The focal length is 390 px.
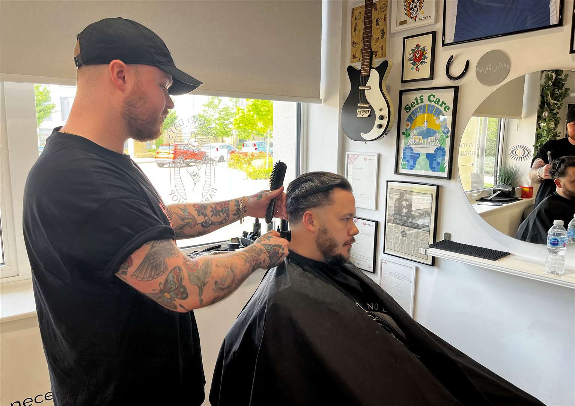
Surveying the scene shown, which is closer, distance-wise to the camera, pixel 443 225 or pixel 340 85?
pixel 443 225

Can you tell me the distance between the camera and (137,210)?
850mm

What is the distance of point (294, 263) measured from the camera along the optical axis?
4.54ft

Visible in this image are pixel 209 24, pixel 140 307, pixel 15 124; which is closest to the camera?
pixel 140 307

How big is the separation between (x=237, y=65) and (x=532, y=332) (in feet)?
6.81

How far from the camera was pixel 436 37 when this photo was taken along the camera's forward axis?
2127 millimetres

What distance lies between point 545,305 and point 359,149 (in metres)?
1.36

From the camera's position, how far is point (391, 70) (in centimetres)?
235

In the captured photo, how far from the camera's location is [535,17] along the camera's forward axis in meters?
1.76

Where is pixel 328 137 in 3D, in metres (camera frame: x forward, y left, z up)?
(2.73, -0.29, 0.46)

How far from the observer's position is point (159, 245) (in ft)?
2.77

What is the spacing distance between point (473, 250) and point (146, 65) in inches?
67.7

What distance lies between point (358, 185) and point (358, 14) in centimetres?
109

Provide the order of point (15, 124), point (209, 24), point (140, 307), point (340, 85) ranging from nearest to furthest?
point (140, 307) < point (15, 124) < point (209, 24) < point (340, 85)

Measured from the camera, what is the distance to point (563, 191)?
175 cm

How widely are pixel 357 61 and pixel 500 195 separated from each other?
1.22 meters

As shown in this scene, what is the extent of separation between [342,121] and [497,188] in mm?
988

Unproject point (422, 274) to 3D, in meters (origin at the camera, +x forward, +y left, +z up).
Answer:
(2.33, -0.80, -0.43)

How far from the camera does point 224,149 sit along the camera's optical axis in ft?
8.05

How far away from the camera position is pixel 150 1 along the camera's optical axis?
188 cm

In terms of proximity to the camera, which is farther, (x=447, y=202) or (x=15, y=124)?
(x=447, y=202)

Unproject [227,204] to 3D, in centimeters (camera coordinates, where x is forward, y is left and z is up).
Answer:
(148, 23, -1)

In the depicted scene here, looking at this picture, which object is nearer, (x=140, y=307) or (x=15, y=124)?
(x=140, y=307)
